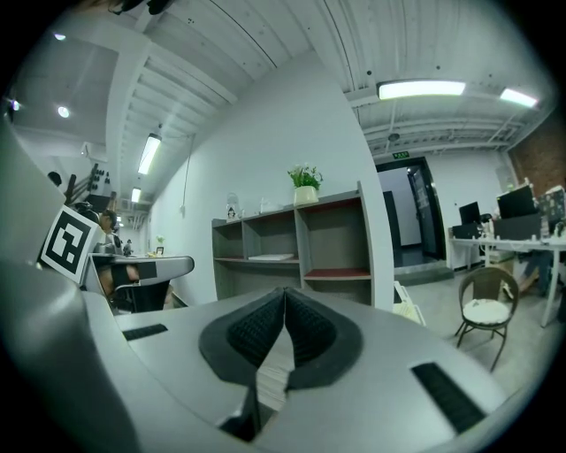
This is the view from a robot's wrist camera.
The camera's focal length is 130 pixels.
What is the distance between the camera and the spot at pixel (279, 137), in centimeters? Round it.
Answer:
I'd say 74 centimeters.
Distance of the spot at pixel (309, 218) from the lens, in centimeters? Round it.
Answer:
Around 60 centimeters.
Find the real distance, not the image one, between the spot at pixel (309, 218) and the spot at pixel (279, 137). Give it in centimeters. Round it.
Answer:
Close to 55 centimeters.
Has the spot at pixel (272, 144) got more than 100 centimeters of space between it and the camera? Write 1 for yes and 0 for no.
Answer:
0
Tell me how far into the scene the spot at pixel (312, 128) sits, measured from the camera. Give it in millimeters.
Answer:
631 millimeters, roughly.
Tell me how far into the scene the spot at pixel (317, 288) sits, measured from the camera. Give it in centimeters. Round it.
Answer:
Its depth is about 56 centimeters.
